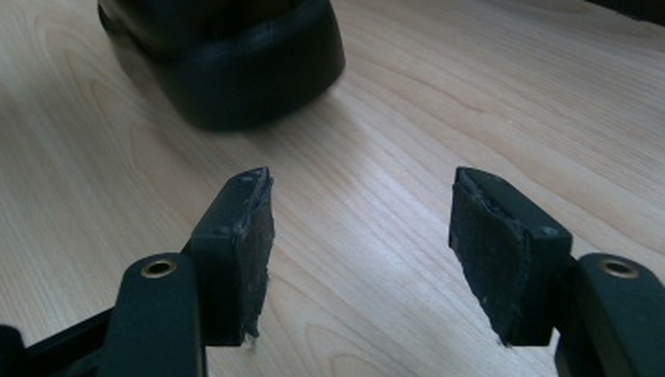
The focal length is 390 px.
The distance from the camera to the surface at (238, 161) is 202 millimeters.
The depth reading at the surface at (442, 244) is 163 millimeters.
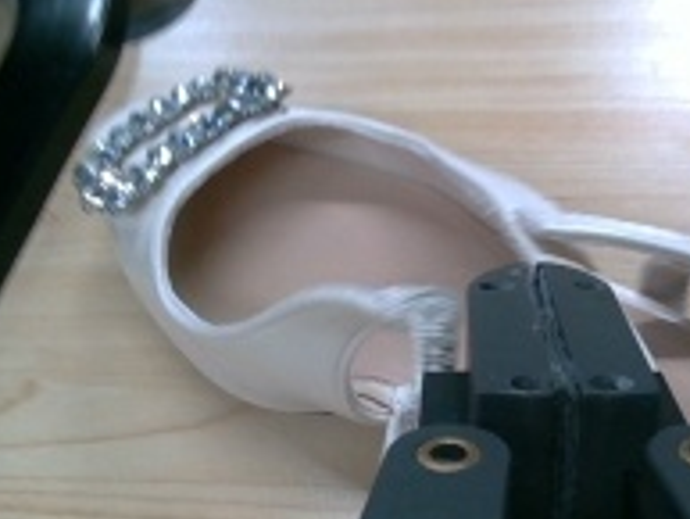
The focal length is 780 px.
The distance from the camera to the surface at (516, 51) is 251 millimeters.
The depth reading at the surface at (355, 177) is 208 millimeters.
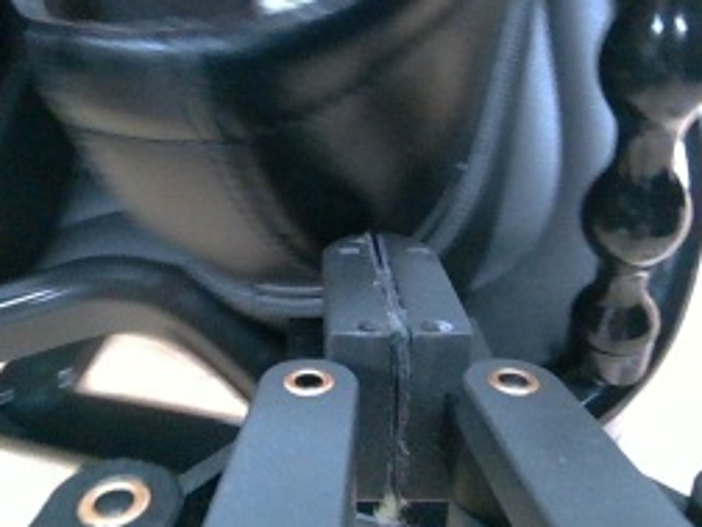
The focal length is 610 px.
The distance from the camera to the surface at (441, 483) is 85 millimeters.
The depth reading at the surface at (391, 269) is 94 millimeters.
